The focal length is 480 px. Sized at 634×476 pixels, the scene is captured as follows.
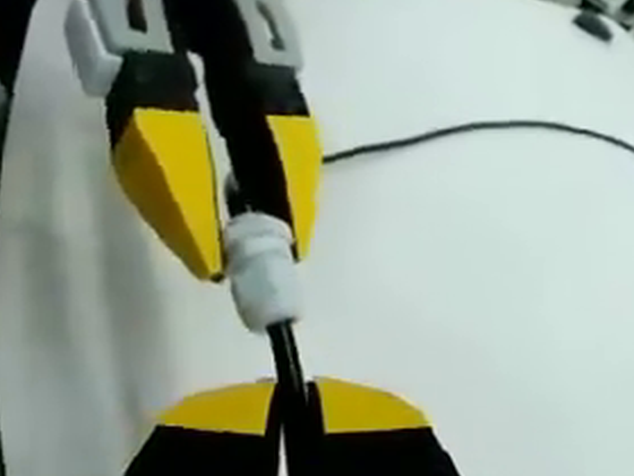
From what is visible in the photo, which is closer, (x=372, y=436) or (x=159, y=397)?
(x=372, y=436)

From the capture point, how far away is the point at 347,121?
1.224ft

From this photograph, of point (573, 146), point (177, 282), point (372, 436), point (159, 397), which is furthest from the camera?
point (573, 146)

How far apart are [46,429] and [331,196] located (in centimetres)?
22.2

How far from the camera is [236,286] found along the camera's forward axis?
12.5cm

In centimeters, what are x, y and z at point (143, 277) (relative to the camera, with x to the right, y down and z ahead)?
(-9.0, 2.3, 24.2)

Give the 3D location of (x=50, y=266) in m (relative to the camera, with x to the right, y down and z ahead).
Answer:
(-0.139, 0.020, 0.227)

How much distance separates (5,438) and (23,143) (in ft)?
0.63

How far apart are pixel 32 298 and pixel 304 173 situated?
162 millimetres

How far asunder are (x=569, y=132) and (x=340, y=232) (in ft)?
1.10

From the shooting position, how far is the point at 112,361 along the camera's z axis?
0.21m

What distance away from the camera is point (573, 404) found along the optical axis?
259 mm

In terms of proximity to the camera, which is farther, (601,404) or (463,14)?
(463,14)

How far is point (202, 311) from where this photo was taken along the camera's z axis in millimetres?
240

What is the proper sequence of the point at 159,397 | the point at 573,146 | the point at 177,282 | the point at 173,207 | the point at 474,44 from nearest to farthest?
the point at 173,207 → the point at 159,397 → the point at 177,282 → the point at 573,146 → the point at 474,44

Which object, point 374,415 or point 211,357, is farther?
point 211,357

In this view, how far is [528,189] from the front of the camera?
0.38 meters

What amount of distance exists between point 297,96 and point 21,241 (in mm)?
178

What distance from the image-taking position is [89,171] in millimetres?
272

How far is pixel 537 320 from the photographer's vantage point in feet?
0.97

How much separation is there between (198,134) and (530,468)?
242mm

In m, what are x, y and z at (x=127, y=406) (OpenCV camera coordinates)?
(-0.083, 0.080, 0.199)

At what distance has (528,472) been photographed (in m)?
0.23
